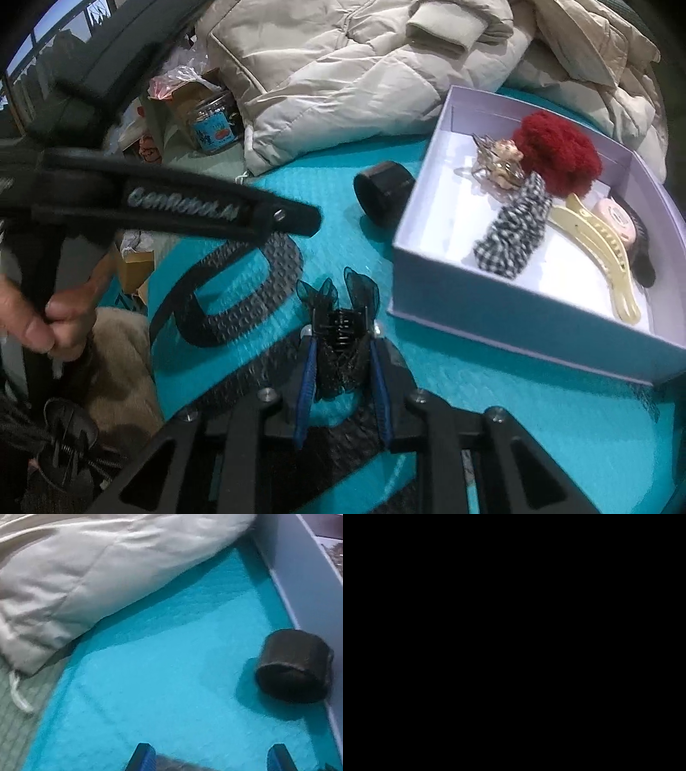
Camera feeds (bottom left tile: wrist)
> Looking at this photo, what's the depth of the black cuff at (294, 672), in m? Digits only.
0.138
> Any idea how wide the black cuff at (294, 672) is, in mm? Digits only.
40
